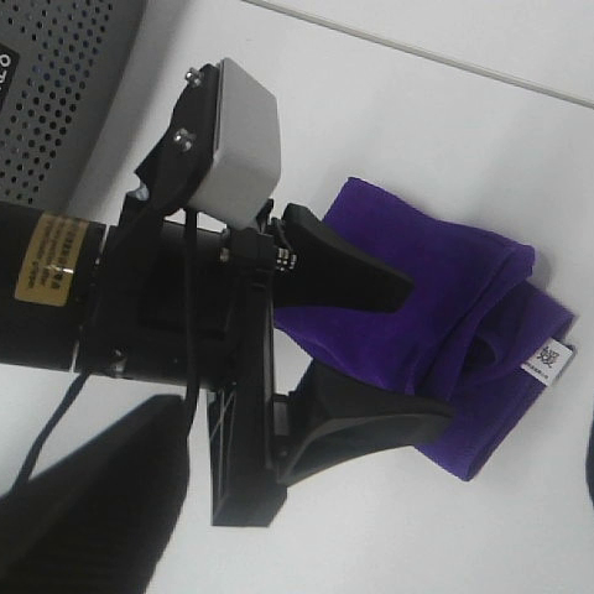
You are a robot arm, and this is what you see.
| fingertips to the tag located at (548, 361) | 0.260 meters |
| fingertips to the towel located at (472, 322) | 0.251 meters |
